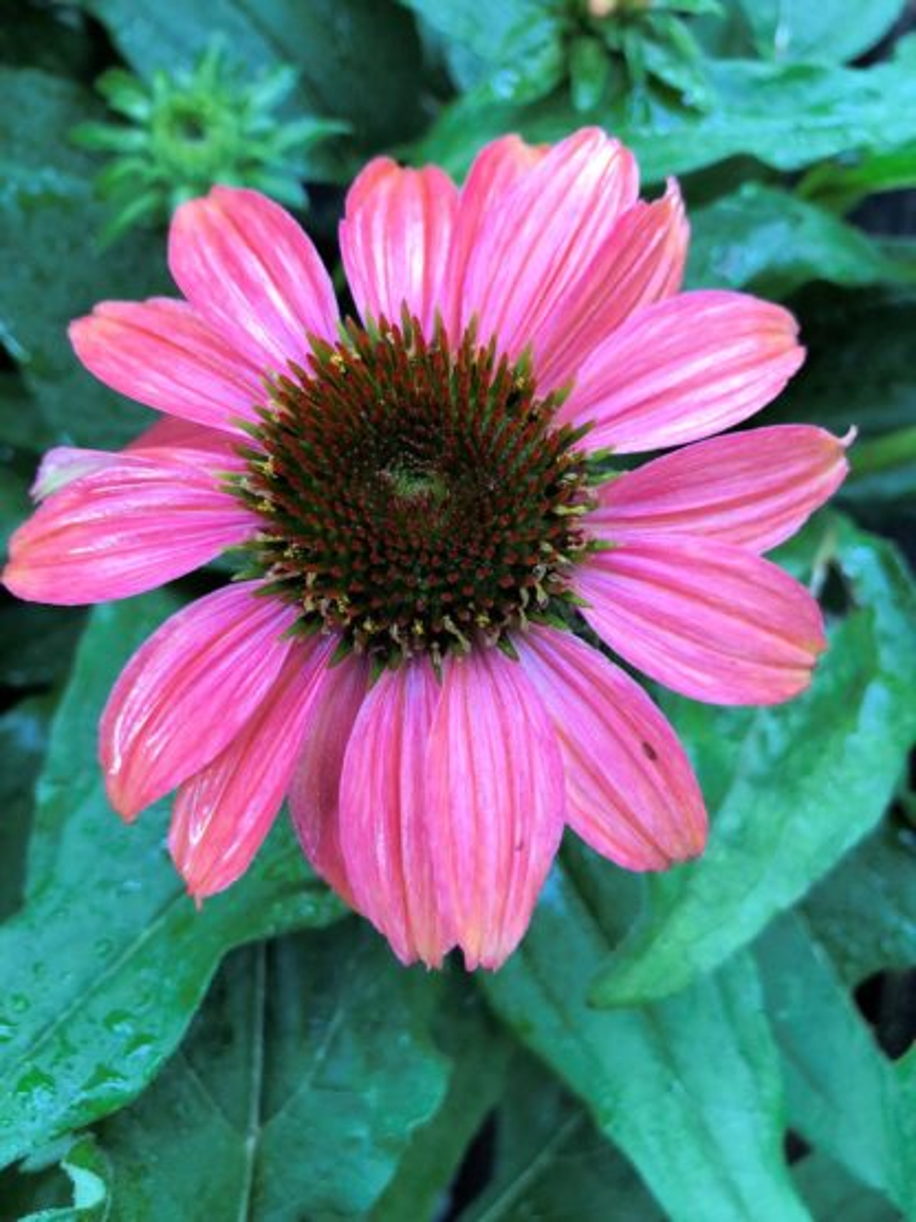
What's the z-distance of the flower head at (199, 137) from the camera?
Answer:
approx. 10 inches
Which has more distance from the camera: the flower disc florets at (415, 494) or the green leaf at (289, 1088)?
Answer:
the green leaf
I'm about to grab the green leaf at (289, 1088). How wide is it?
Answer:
approx. 2 inches
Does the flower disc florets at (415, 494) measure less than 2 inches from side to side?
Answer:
yes
